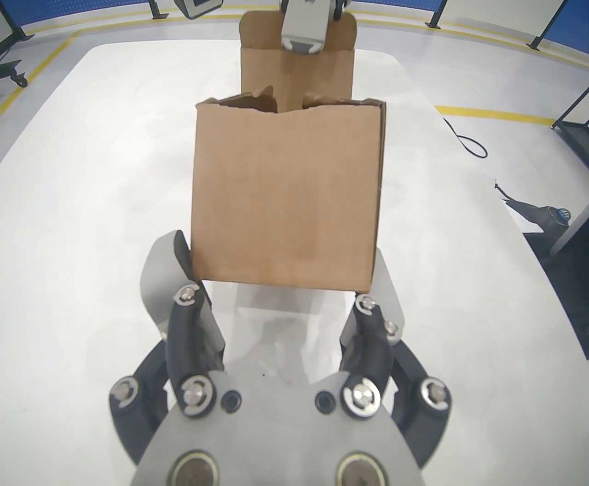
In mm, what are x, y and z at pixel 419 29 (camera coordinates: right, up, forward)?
(1469, 2323, 2136)

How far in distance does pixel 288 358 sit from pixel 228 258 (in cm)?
9.5

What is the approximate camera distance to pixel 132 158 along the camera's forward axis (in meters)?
0.237

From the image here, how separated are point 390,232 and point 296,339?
0.138m

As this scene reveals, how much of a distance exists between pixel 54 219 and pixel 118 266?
91 mm

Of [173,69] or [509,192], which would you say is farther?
[509,192]

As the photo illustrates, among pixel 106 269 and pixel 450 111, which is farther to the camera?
pixel 450 111

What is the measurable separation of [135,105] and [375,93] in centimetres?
36.0

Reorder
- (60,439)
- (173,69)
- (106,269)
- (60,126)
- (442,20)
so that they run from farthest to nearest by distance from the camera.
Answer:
(442,20)
(173,69)
(60,126)
(106,269)
(60,439)

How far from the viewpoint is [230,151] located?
0.322 feet

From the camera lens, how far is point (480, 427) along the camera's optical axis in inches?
5.48

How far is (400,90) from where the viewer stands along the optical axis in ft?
1.174

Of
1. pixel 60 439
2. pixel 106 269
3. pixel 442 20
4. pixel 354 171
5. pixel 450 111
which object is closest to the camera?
pixel 354 171

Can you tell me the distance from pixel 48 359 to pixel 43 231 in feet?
0.387

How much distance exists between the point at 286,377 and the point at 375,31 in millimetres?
3048

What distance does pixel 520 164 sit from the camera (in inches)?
47.09

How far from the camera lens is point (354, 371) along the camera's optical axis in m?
0.068

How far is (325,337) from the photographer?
0.533 feet

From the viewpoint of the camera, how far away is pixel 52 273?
6.69 inches

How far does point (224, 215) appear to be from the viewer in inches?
3.95

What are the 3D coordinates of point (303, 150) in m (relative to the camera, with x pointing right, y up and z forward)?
(0.009, 0.042, 0.096)

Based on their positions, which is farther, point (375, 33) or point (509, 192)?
point (375, 33)

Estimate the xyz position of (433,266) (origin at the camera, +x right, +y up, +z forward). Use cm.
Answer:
(14.2, -1.8, 20.1)
